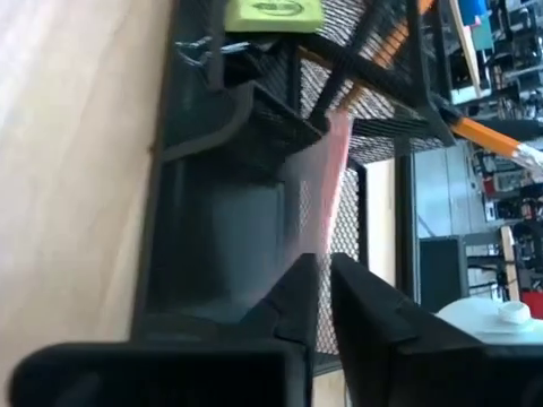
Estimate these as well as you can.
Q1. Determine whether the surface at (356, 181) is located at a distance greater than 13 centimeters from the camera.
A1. yes

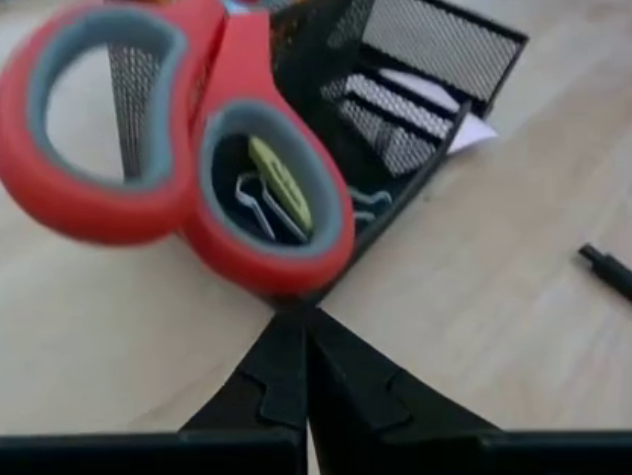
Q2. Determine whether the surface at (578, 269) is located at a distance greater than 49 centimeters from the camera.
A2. no

